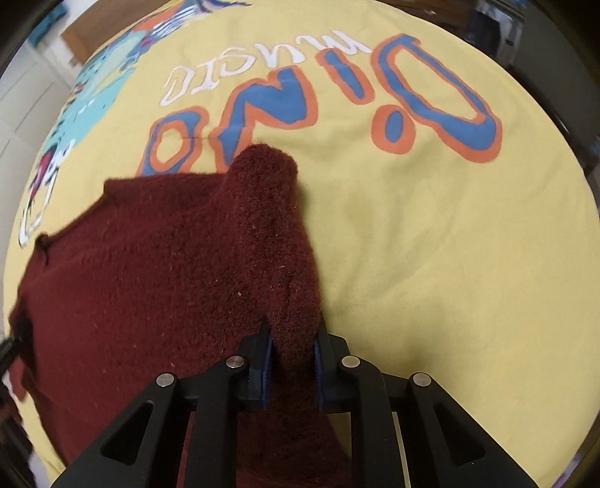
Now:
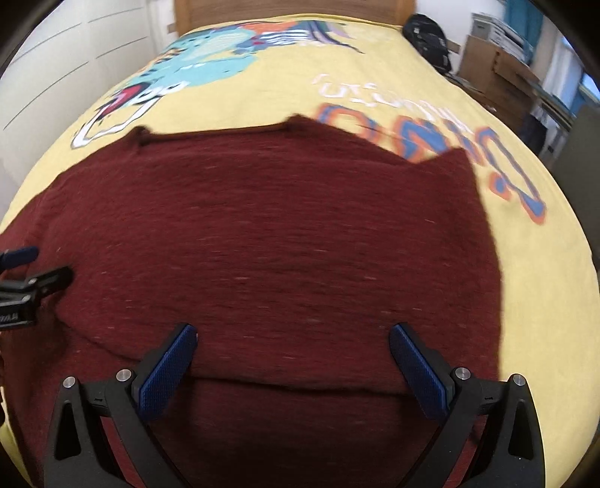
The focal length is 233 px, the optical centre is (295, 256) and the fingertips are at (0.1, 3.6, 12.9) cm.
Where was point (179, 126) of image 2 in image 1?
[65, 213]
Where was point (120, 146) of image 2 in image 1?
[36, 256]
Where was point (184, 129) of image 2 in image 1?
[67, 215]
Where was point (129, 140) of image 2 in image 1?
[38, 250]
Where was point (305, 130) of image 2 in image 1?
[117, 195]
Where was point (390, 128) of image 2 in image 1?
[218, 118]
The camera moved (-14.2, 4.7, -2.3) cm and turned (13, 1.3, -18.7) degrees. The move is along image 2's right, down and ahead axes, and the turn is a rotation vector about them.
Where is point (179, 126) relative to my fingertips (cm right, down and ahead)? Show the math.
In image 1: (65, 213)
Lens distortion: too large to triangulate
Estimated depth: about 22.4 cm
Right of the camera: about -14.0 cm
Down from the camera: about -15.7 cm
From the fingertips = (right, down, depth) - fingertips = (-14.0, -15.7, 22.4) - (0.1, 3.6, 12.9) = (-14.1, -19.3, 9.5) cm
Between the fingers? no
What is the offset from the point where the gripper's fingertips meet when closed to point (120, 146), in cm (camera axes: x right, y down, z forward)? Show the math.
In image 1: (36, 256)
Lens distortion: too large to triangulate
Estimated depth: about 18.4 cm
Right of the camera: about -19.7 cm
Down from the camera: about -12.4 cm
From the fingertips = (right, down, depth) - fingertips = (-19.7, -12.4, 18.4) - (0.1, 3.6, 12.9) = (-19.8, -16.0, 5.5) cm
Between the fingers? no
